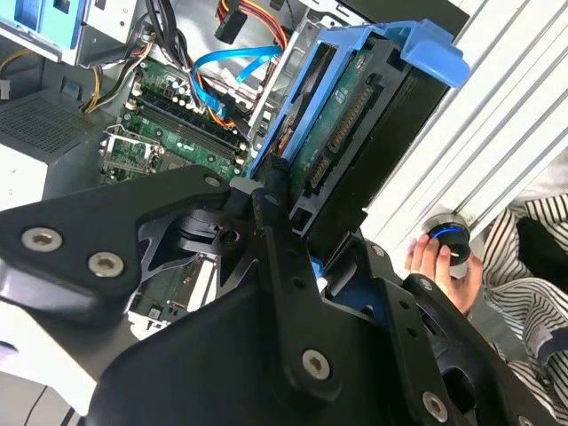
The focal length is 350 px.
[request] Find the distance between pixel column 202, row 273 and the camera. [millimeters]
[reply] 542 millimetres or so.
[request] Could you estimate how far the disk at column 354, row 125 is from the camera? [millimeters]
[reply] 115 millimetres or so.
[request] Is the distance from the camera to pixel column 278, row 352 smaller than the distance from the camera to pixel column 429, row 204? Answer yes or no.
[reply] yes
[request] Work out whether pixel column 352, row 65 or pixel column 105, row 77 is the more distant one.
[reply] The farther one is pixel column 105, row 77.
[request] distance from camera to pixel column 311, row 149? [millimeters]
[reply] Pixel column 311, row 149 sits about 137 millimetres away.
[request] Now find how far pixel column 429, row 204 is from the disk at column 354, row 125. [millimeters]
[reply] 450 millimetres or so.
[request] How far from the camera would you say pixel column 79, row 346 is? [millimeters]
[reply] Looks like 61 millimetres.
